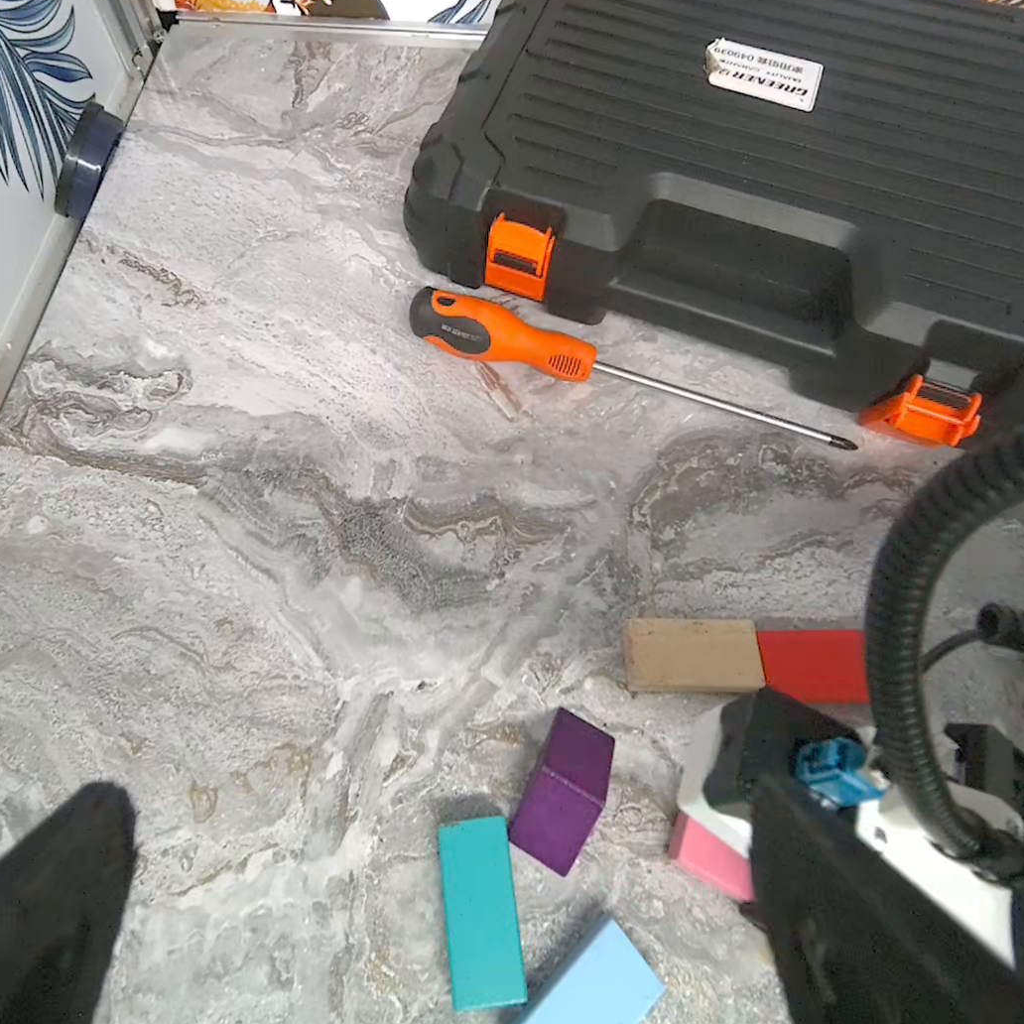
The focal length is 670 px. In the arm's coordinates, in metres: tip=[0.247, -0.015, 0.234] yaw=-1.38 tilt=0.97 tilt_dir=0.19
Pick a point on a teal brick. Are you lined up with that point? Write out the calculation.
Teal brick: pixel (472, 846)
Going straight down, the gripper lands at: (443, 833)
Error right in the image ≈ 0.012 m
Error up in the image ≈ -0.004 m
Image right, in the arm's axes = (cos(yaw), sin(yaw)) = (cos(-1.38), sin(-1.38)) = (0.190, -0.982)
Image up, in the arm's axes = (-sin(yaw), cos(yaw)) = (0.982, 0.190)
Move = error right · image right + error up · image up = 0.012 · (0.190, -0.982) + (-0.004) · (0.982, 0.190) = (-0.002, -0.013) m
Goal = tip + move = (0.247, -0.015) + (-0.002, -0.013) = (0.245, -0.028) m
Distance to move = √((-0.002)² + (-0.013)²) = 0.013 m
Lined up (within 0.02 m)? 0.013 < 0.02, so yes
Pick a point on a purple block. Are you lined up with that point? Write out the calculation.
Purple block: pixel (566, 797)
Going straight down, the gripper lands at: (443, 833)
Error right in the image ≈ 0.051 m
Error up in the image ≈ 0.012 m
Image right, in the arm's axes = (cos(yaw), sin(yaw)) = (cos(-1.38), sin(-1.38)) = (0.190, -0.982)
Image up, in the arm's axes = (-sin(yaw), cos(yaw)) = (0.982, 0.190)
Move = error right · image right + error up · image up = 0.051 · (0.190, -0.982) + 0.012 · (0.982, 0.190) = (0.021, -0.048) m
Goal = tip + move = (0.247, -0.015) + (0.021, -0.048) = (0.268, -0.063) m
Distance to move = √(0.021² + (-0.048)²) = 0.052 m
Lined up (within 0.02 m)? 0.052 ≥ 0.02, so no
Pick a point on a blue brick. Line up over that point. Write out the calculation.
Blue brick: pixel (598, 995)
Going straight down, the gripper lands at: (443, 833)
Error right in the image ≈ 0.060 m
Error up in the image ≈ -0.052 m
Image right, in the arm's axes = (cos(yaw), sin(yaw)) = (cos(-1.38), sin(-1.38)) = (0.190, -0.982)
Image up, in the arm's axes = (-sin(yaw), cos(yaw)) = (0.982, 0.190)
Move = error right · image right + error up · image up = 0.060 · (0.190, -0.982) + (-0.052) · (0.982, 0.190) = (-0.040, -0.069) m
Goal = tip + move = (0.247, -0.015) + (-0.040, -0.069) = (0.207, -0.084) m
Distance to move = √((-0.040)² + (-0.069)²) = 0.080 m
Lined up already (within 0.02 m)? 0.080 ≥ 0.02, so no
